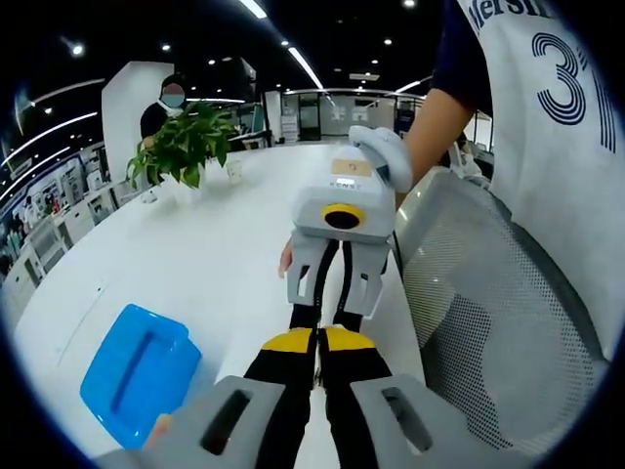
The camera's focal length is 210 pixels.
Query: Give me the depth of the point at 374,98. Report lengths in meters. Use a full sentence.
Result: Looking through the camera, the point at 374,98 is about 5.177 m away.
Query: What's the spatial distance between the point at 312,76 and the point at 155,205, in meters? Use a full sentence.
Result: A straight line from the point at 312,76 to the point at 155,205 would be 5.680 m long.
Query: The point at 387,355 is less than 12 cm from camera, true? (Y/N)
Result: N
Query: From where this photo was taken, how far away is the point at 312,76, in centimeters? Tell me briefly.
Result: The point at 312,76 sits 440.0 cm from the camera.
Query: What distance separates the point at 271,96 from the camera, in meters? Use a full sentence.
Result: The z-distance from the camera to the point at 271,96 is 5.340 m.
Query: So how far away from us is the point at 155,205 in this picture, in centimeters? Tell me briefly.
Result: The point at 155,205 is at a depth of 64.0 cm.
